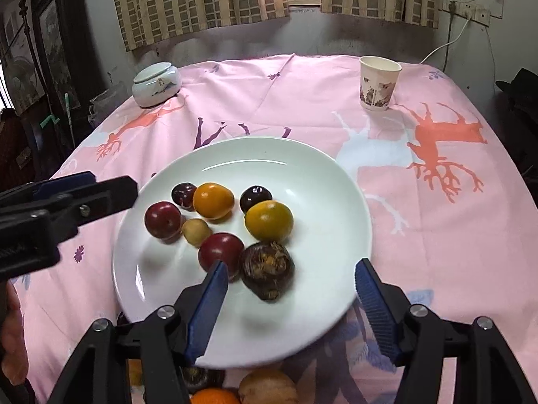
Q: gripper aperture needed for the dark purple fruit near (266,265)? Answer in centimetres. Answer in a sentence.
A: The width across the dark purple fruit near (266,265) works out to 4.7 cm.
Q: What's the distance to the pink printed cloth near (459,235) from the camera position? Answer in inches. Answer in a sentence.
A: The z-distance from the camera to the pink printed cloth near (459,235) is 8.2 in.
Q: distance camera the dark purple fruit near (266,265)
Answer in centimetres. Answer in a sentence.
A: The dark purple fruit near (266,265) lies at roughly 18.5 cm from the camera.
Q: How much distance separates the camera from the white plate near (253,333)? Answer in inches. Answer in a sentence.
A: The white plate near (253,333) sits 6.8 in from the camera.
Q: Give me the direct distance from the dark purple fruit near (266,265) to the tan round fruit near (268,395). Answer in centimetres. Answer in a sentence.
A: Measured in 3D, the distance from the dark purple fruit near (266,265) to the tan round fruit near (268,395) is 10.0 cm.
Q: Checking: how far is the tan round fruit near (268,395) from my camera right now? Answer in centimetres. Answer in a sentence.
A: The camera sees the tan round fruit near (268,395) at a depth of 12.1 cm.
